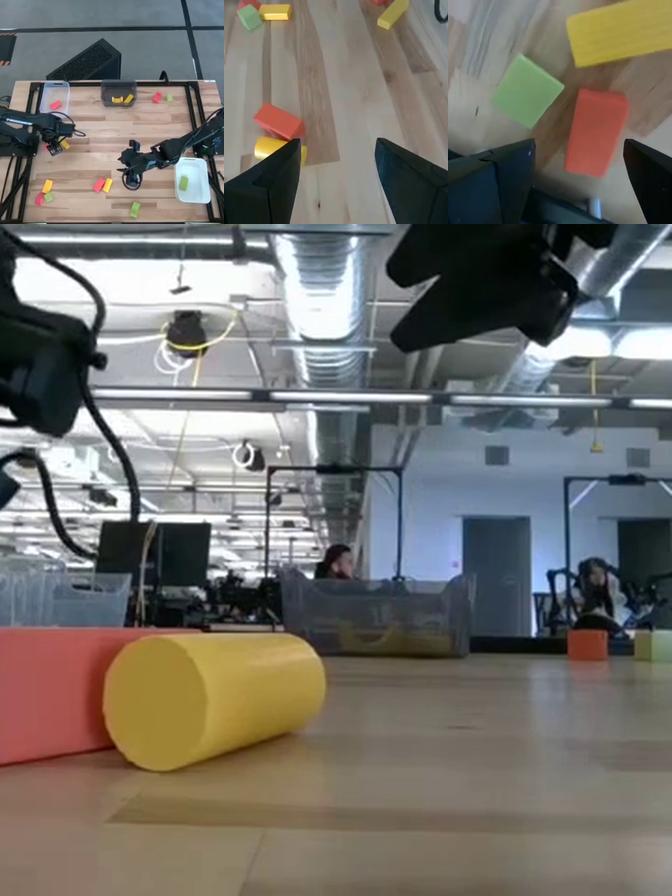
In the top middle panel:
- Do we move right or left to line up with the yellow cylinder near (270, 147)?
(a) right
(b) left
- (b)
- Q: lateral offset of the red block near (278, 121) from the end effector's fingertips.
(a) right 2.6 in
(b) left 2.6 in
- (b)
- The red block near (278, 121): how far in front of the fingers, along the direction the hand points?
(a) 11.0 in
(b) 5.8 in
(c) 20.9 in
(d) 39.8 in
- (b)
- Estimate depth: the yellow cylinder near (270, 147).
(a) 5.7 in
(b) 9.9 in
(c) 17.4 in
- (b)
